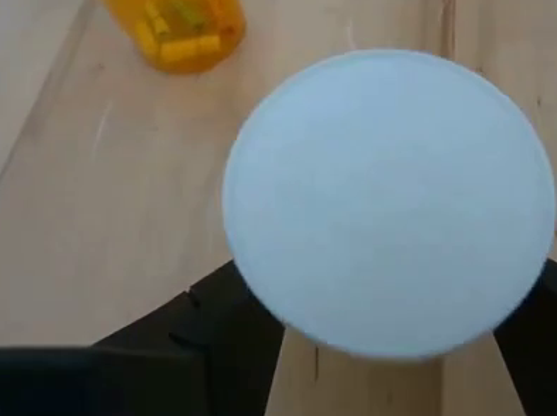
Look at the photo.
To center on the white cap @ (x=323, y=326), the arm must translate left.
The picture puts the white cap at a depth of 56 mm.
